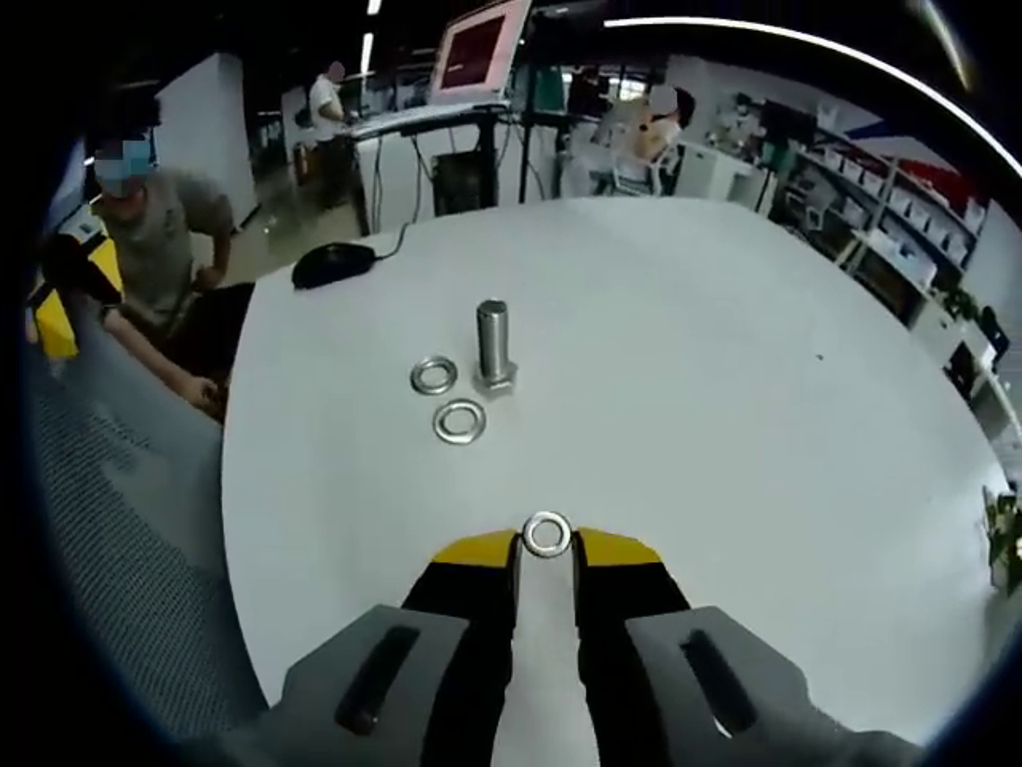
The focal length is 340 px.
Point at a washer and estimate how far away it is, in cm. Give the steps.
Pixel: (435, 363)
Edge pixels: (410, 381), (455, 370)
Size in pixels = √((455 − 410)² + (381 − 370)²) = 46 px
Real size ≈ 3.6 cm
Distance = focal length × real size / size in pixels = 340 × 3.6 / 46 = 26.6 cm
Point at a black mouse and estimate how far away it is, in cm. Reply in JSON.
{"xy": [331, 262], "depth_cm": 32.8}
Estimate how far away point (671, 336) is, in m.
0.302
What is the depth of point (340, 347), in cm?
26.8
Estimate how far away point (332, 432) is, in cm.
20.9
